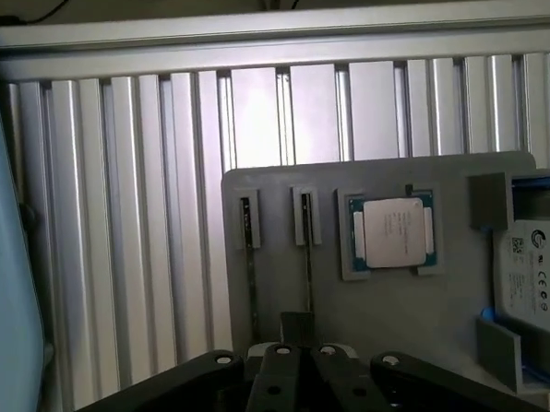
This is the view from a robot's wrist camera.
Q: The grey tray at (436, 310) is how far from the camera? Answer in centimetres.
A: Roughly 23.8 centimetres.
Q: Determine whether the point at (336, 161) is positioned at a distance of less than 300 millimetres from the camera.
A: Yep.
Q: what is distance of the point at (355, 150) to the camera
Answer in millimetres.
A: Roughly 246 millimetres.
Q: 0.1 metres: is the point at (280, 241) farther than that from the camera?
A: Yep.
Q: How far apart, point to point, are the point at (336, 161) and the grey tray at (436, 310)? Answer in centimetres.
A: Roughly 11.8 centimetres.
